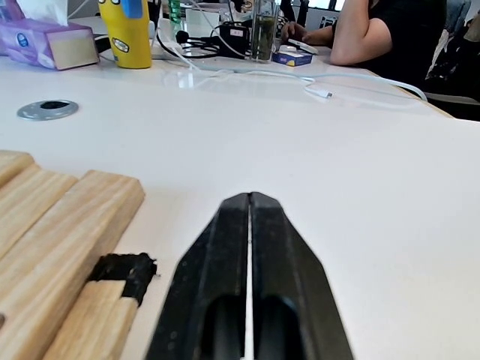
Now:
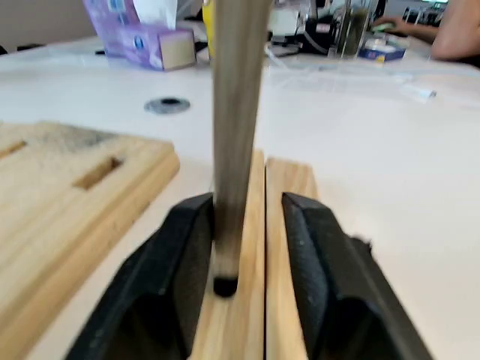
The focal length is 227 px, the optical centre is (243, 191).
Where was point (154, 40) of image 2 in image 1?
[41, 37]
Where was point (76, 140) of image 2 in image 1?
out of view
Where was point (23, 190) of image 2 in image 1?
out of view
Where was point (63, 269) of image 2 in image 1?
out of view
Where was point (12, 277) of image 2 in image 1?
out of view
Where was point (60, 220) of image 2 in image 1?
out of view
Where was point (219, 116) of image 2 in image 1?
moved
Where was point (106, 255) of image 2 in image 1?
out of view
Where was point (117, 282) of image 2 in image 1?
on the gripper
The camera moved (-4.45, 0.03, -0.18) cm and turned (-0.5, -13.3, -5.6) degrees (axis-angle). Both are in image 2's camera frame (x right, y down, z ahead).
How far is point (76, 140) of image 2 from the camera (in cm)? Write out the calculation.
Match in image 1: out of view, so can't triangulate
Estimated depth ~ 18.2 cm
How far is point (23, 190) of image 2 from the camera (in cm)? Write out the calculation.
Match in image 1: out of view, so can't triangulate
Estimated depth ~ 13.6 cm
